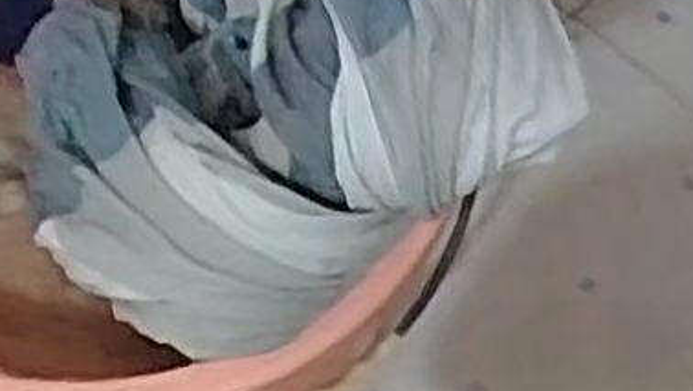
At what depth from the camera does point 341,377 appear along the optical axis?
651 mm

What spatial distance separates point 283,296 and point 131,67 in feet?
0.406

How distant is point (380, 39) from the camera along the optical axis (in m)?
0.451

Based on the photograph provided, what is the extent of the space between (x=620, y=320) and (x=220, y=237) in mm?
441

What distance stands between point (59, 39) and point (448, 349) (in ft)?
1.177

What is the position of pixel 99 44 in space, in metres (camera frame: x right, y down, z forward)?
(-0.103, -0.063, 0.554)

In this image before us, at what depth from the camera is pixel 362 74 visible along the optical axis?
1.471 feet

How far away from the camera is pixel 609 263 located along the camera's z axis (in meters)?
0.851

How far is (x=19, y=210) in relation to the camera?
61.5cm

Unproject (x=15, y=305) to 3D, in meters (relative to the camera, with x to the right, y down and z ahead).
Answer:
(-0.152, 0.051, 0.605)

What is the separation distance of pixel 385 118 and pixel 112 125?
0.401 feet

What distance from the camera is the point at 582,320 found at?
2.773 feet

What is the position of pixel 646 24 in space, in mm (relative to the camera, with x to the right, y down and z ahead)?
(212, -120, 930)

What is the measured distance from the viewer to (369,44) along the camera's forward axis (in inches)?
17.71

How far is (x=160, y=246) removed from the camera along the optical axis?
0.489 meters

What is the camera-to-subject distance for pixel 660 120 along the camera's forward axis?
88.2 centimetres
